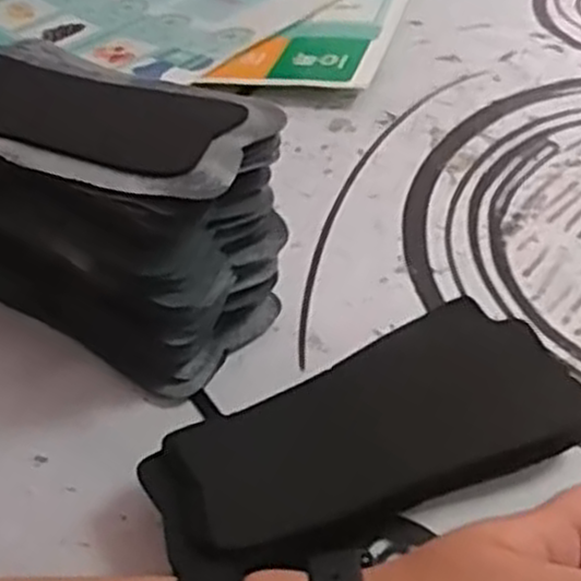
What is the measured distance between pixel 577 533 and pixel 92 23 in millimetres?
669

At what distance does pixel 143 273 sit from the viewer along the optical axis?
39.2cm

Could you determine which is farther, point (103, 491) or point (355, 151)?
point (355, 151)

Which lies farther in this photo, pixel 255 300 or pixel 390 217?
pixel 390 217

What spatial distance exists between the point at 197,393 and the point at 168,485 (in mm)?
90

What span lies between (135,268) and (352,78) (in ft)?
1.16

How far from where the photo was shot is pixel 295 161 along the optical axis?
0.61m

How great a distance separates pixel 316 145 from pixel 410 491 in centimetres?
32.5

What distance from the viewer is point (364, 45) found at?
0.71m

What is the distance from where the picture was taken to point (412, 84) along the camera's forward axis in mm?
676

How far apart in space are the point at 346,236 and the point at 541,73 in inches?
10.43

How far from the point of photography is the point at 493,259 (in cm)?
53.2

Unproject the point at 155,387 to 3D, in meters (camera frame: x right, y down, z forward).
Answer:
(-0.077, 0.055, 0.458)

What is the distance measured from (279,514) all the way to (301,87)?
1.348ft

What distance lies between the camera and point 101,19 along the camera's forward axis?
31.58 inches

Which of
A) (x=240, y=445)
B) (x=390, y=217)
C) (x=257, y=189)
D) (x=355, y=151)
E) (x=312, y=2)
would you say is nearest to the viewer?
(x=240, y=445)

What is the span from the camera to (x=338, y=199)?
0.58 meters

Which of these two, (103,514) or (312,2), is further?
(312,2)

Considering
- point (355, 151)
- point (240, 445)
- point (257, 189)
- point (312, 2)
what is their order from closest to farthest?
point (240, 445), point (257, 189), point (355, 151), point (312, 2)

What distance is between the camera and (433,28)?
74.7 cm

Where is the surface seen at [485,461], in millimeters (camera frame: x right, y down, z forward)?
(89, 78, 385)

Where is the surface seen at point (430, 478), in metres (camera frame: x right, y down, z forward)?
(0.063, 0.085, 0.377)

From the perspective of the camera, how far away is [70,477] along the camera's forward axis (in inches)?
16.80
